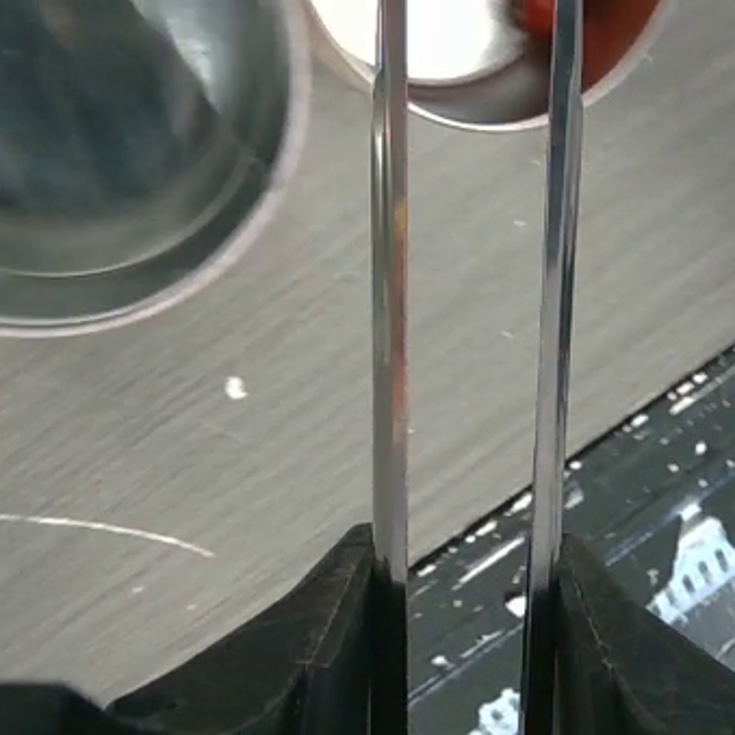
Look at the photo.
Input: How far does the hand have to reach forward to get level with the big tin at (40,120)?
(A) 8.3 cm (B) 15.6 cm (C) 4.4 cm
Output: (B)
Input: lateral offset of the big tin at (40,120) from the gripper fingers?
(A) right by 12.9 cm (B) left by 12.9 cm
Output: (B)
